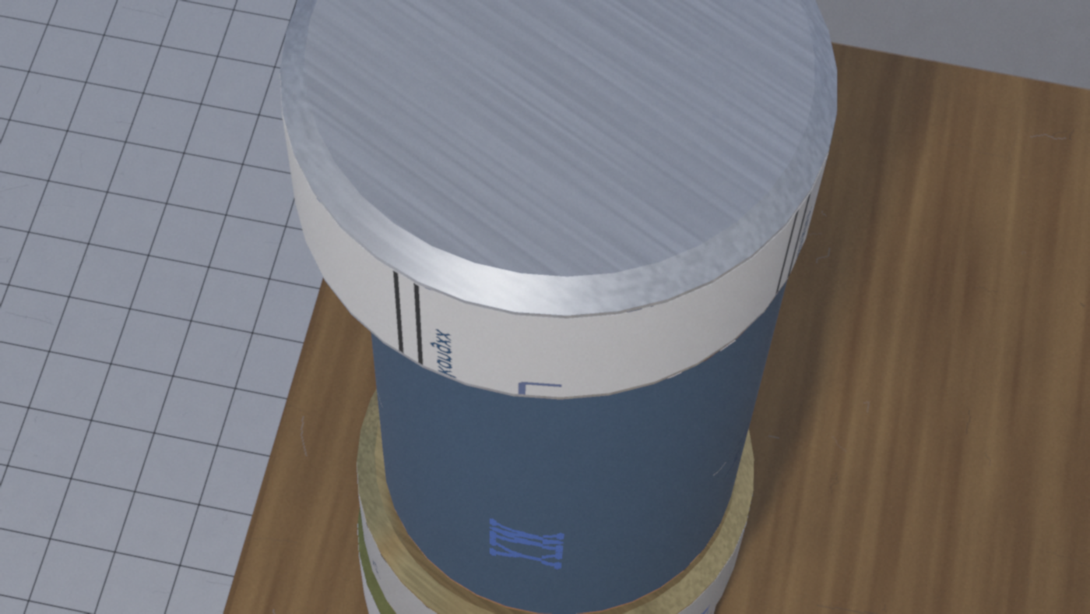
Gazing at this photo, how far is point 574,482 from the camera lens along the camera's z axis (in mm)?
362

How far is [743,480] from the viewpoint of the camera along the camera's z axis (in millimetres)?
442

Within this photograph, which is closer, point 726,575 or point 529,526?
point 529,526

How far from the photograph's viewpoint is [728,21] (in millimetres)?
318

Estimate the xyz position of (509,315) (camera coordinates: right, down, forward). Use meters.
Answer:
(-0.005, 0.001, 0.298)

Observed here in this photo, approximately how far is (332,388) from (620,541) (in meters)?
0.154

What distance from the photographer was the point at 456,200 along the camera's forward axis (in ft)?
0.988

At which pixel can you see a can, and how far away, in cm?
[557,177], 30.4 cm

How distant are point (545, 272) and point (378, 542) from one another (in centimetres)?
15.3

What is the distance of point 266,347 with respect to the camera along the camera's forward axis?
1.312 metres

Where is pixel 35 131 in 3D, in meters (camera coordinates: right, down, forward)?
(-0.339, -0.117, 1.386)

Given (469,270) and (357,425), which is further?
(357,425)

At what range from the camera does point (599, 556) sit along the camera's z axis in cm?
39.4

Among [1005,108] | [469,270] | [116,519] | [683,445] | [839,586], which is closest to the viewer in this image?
[469,270]

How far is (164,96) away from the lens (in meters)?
1.402

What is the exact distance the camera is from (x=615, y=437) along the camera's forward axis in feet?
1.141

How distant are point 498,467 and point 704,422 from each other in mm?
37

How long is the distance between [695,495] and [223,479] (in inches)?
35.82
